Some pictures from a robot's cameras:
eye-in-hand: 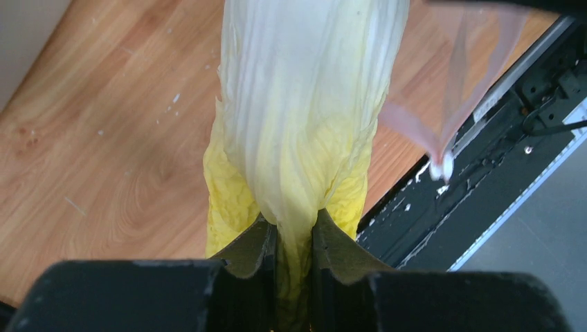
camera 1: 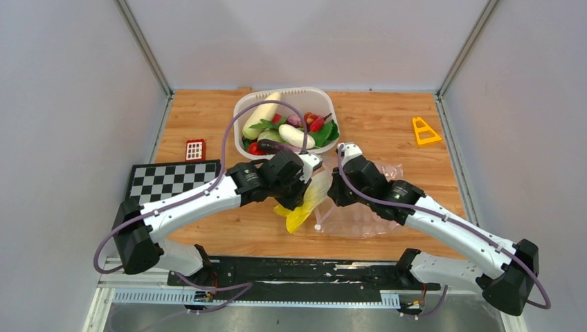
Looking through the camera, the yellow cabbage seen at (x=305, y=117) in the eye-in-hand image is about 100 millimeters away.
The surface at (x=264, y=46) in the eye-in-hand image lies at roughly 97 millimeters from the camera.
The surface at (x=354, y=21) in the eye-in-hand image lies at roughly 97 millimeters from the camera.
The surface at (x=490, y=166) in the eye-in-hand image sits 329 millimeters from the camera.
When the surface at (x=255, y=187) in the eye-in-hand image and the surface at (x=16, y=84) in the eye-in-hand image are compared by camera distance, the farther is the surface at (x=16, y=84) in the eye-in-hand image.
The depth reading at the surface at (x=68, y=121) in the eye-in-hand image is 247 millimeters.
